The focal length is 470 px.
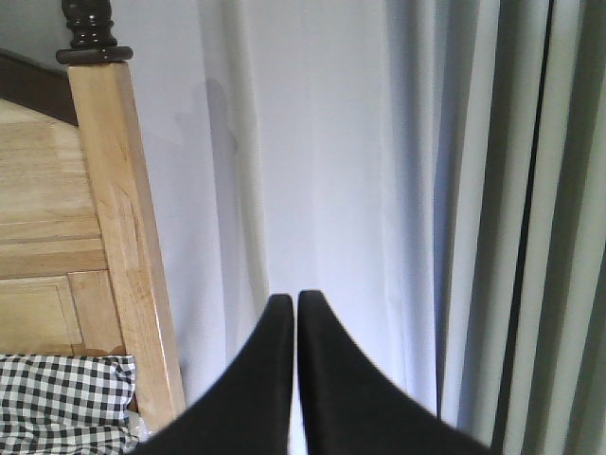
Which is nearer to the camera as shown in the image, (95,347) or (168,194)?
(95,347)

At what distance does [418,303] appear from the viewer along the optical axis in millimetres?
918

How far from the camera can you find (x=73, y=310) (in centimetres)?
72.9

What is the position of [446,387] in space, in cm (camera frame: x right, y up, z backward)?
(31.7, -37.2, -98.1)

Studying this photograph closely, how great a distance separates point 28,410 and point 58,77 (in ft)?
1.556

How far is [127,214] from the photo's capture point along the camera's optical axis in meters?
0.667

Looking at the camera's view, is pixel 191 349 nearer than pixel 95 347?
No

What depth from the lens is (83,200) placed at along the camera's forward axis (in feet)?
2.202

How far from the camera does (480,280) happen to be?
961 mm

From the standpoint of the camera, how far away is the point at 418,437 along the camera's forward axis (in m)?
0.063

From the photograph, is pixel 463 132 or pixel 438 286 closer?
pixel 463 132

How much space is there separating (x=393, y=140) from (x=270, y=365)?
771mm

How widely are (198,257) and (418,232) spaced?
416 mm

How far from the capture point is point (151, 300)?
0.687 meters

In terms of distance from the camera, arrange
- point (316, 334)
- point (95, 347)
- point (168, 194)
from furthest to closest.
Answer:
1. point (168, 194)
2. point (95, 347)
3. point (316, 334)

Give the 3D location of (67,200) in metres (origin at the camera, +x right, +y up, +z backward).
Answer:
(-0.322, 0.010, -0.672)

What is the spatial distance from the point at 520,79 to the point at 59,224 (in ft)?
2.532

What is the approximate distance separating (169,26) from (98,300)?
1.415 feet

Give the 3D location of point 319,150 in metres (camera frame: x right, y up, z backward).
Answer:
(0.045, 0.100, -0.816)

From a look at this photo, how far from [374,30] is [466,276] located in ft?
1.616

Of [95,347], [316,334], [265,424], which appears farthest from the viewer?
[95,347]

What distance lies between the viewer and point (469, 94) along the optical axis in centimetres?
79.7

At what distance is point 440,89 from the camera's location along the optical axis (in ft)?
2.710
